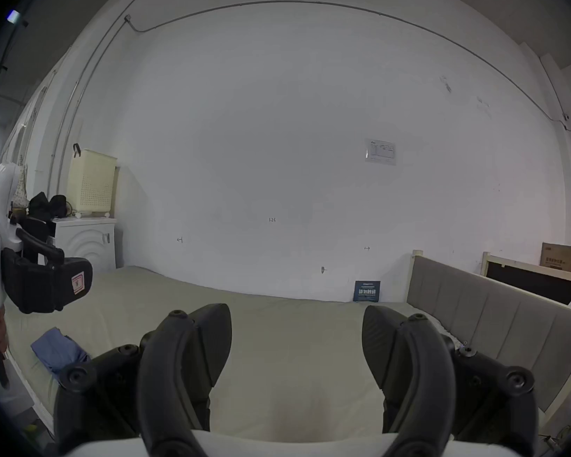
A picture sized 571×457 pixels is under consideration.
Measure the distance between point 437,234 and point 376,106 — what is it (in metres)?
1.00

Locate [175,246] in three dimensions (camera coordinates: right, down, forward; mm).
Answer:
(-774, 129, 1260)

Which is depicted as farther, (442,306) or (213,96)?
(213,96)

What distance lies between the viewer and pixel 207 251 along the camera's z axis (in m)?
1.24

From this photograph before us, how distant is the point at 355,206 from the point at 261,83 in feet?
3.59

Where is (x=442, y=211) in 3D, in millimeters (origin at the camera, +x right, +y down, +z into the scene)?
(1109, -111, 1110)

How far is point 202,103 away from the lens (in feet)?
3.97

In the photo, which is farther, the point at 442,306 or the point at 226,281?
the point at 226,281

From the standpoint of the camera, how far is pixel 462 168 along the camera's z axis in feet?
3.52

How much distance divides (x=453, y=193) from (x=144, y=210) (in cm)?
232.4

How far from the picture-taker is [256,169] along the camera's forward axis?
1201 millimetres

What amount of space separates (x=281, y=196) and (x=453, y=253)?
1.33m

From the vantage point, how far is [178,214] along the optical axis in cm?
125.1

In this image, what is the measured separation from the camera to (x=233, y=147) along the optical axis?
3.961 ft

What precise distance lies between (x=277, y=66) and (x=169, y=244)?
151.8cm

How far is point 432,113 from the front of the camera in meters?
1.07

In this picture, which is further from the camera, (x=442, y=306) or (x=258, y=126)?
(x=258, y=126)

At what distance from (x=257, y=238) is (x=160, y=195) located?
796 millimetres

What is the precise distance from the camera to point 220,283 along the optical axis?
4.063 ft

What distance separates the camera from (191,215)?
124.3 cm

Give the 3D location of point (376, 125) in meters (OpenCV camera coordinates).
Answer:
(0.607, -0.692, 1.121)
